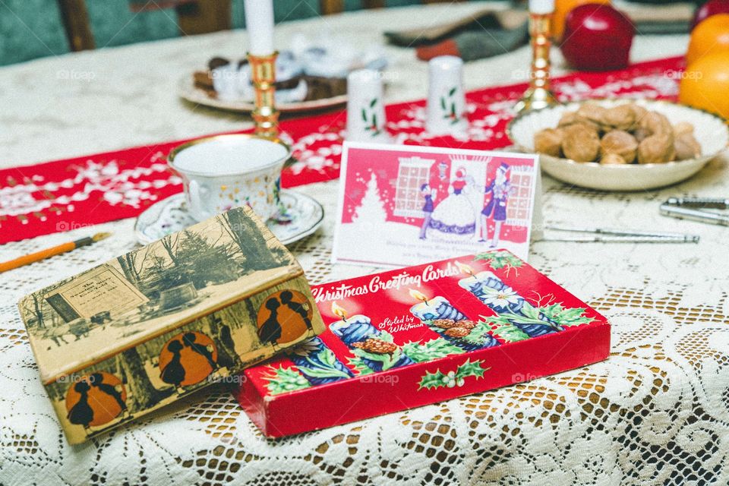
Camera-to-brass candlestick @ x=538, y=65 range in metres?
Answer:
~1.105 metres
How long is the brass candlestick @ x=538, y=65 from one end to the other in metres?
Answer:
~0.092 metres
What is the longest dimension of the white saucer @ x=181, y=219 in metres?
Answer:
~0.144 metres
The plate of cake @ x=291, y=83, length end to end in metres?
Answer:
~0.213 metres
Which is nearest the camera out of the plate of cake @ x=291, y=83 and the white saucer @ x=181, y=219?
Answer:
The white saucer
